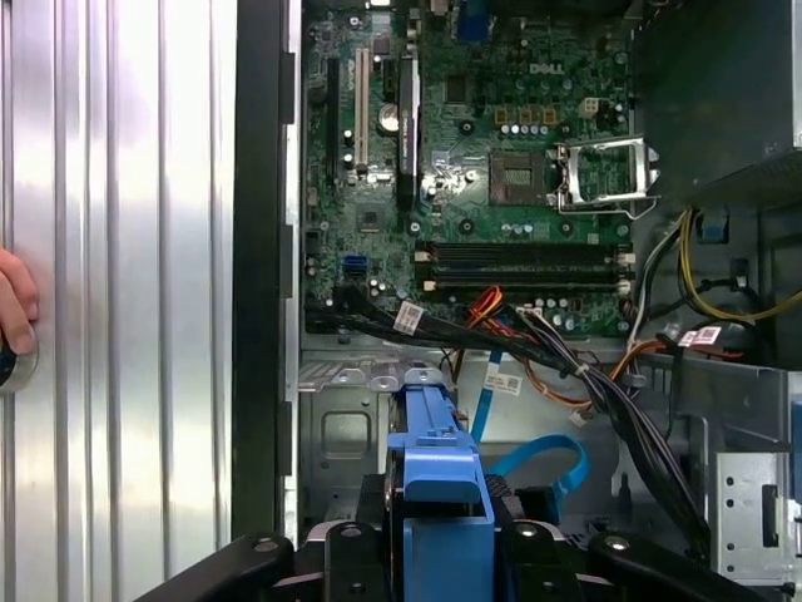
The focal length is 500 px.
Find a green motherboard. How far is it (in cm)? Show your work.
Location: (494, 100)
Edges: (466, 308), (468, 42)
Apparent span = √((468 - 466)² + (308 - 42)²) = 266 px
Physical span ≈ 20.2 cm
Distance = focal length · physical span / apparent span = 500 · 20.2 / 266 = 38.0 cm
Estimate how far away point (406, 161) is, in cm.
30.2
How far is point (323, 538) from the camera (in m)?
0.118
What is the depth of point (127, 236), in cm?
38.2
